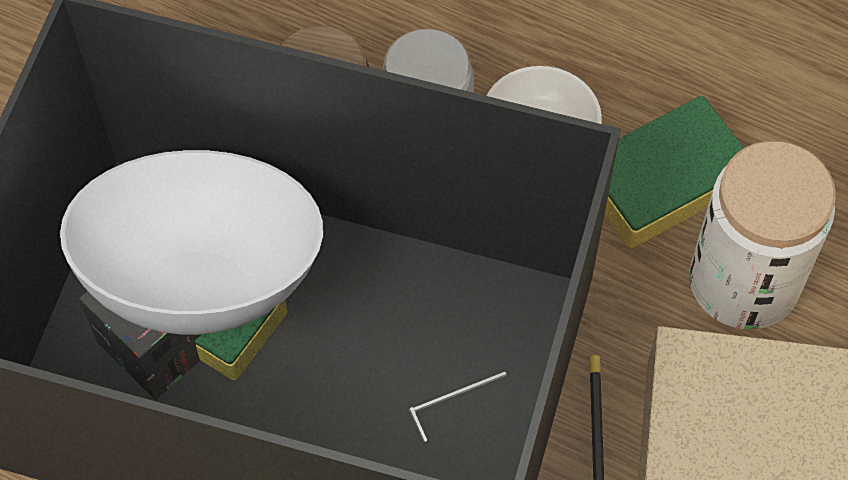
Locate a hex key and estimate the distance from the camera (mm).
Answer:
(446, 397), 1237 mm

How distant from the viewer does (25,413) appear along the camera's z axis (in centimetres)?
108.5

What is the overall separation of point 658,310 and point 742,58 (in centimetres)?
23.4

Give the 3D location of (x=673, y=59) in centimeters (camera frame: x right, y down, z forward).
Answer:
(19.8, -14.4, 137.4)

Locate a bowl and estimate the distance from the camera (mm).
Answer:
(192, 240), 1207 mm

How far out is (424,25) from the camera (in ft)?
4.558

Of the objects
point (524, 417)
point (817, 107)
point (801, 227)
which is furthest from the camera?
point (817, 107)

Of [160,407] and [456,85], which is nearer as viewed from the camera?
[160,407]

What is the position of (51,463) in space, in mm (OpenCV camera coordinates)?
(-252, 151, 1169)

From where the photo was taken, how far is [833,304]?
1277 mm

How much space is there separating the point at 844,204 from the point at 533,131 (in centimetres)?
32.3

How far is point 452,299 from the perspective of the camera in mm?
1276

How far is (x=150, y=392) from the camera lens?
1.232 m

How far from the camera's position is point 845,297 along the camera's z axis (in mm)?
1279

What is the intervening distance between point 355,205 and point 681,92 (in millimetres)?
281

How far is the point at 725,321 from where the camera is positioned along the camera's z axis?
125.9 centimetres

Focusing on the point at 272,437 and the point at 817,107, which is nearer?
the point at 272,437

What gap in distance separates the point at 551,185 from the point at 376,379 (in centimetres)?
19.9

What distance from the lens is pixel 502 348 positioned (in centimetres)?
125.8
